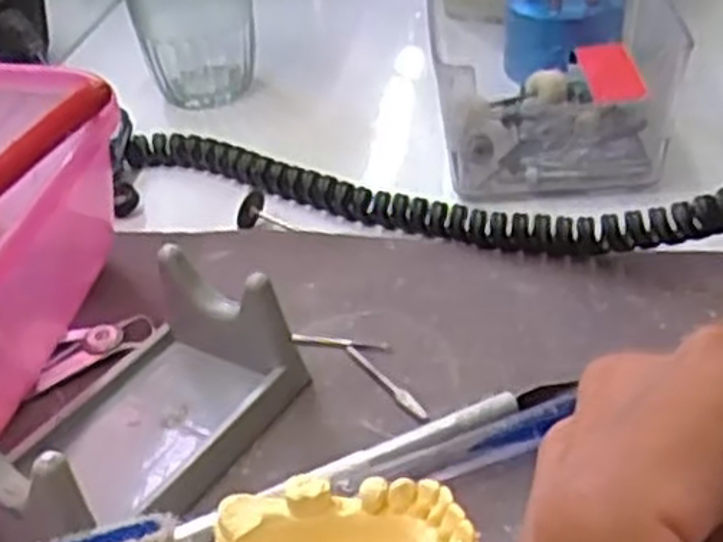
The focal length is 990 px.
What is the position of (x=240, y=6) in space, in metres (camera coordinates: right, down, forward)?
(-0.058, -0.128, 0.480)

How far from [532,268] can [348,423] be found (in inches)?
3.91

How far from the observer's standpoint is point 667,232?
33.4 cm

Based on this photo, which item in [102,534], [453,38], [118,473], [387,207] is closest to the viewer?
[102,534]

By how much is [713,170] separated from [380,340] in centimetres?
17.9

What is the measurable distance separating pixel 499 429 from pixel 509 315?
0.066 meters

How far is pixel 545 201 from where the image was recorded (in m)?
0.398

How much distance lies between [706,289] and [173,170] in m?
0.236

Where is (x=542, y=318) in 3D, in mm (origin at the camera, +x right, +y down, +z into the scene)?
(61, 16, 332)

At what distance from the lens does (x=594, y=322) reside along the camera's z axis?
329mm

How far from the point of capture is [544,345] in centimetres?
32.1

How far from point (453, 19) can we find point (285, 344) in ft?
0.666

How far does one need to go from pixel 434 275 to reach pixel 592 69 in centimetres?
11.4

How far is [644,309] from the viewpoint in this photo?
1.083 feet

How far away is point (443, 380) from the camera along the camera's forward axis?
31.2 centimetres

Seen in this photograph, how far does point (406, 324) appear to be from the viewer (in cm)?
33.7

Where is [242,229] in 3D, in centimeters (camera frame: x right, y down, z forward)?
(-4.7, -1.7, 39.3)

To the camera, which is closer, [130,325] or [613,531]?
[613,531]

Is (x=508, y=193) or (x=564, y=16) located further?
(x=564, y=16)

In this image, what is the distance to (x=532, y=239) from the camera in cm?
36.0

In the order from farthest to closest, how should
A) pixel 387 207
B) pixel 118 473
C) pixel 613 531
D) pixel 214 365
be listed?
pixel 387 207 → pixel 214 365 → pixel 118 473 → pixel 613 531

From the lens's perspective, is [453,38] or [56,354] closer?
[56,354]

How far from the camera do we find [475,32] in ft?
1.469
